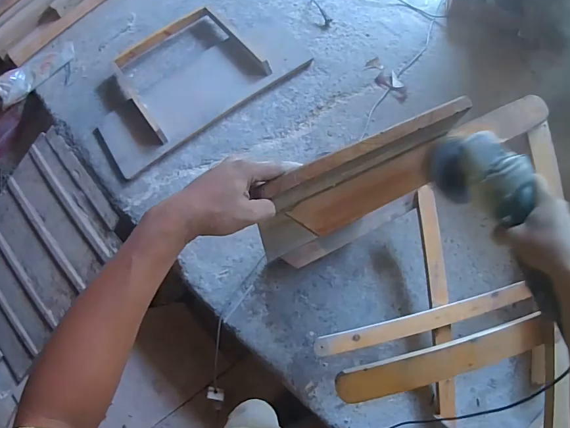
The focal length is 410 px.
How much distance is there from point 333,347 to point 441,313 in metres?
0.295

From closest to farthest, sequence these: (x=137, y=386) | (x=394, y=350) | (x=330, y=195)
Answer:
(x=330, y=195), (x=394, y=350), (x=137, y=386)

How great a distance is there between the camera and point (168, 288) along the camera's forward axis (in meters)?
1.378

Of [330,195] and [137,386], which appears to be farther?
[137,386]

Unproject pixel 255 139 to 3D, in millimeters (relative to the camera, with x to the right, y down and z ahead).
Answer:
(-96, -241, 1313)

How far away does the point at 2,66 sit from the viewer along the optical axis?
1.504 m

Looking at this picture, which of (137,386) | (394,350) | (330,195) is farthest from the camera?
(137,386)

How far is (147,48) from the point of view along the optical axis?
1.483 metres

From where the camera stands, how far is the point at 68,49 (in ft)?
5.015

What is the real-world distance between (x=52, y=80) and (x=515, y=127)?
67.48 inches

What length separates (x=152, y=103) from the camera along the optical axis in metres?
1.357

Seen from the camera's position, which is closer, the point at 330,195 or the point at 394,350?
the point at 330,195

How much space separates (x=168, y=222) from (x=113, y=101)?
1.240m

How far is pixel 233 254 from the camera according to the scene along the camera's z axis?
47.29 inches

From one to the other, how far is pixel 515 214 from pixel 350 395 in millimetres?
330

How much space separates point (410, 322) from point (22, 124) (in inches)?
74.43

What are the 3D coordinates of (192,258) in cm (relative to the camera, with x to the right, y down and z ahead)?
(-27.7, 13.5, 120.6)

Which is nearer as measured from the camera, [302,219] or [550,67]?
[302,219]

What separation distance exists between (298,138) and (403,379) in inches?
36.50

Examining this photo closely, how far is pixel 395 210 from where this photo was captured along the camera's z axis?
3.672 ft

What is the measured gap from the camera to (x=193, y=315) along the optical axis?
1403mm

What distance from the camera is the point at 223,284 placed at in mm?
1171

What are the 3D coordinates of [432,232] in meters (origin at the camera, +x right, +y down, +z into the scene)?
(0.403, 0.051, 1.072)
